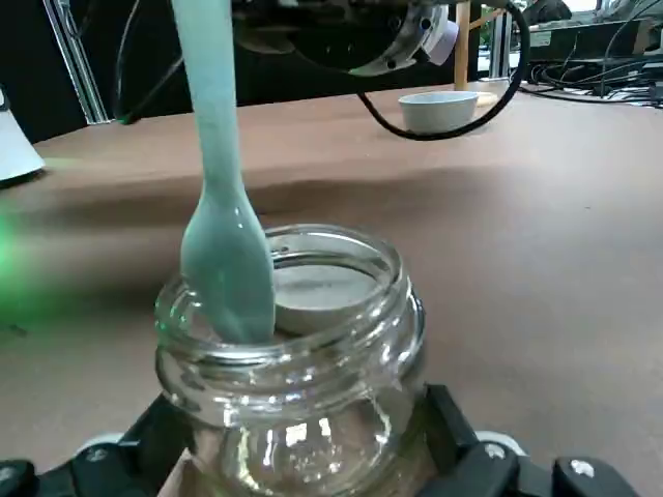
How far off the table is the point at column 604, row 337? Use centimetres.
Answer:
About 0.0 centimetres.
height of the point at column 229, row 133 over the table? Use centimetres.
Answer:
About 11.1 centimetres.
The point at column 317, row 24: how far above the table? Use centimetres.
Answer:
About 14.6 centimetres.
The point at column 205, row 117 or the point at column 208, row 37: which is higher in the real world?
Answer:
The point at column 208, row 37.
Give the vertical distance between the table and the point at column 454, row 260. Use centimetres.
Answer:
About 0.0 centimetres.
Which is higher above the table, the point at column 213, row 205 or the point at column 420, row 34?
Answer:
The point at column 420, row 34.
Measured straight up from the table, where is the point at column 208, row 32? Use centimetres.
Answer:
About 13.7 centimetres.
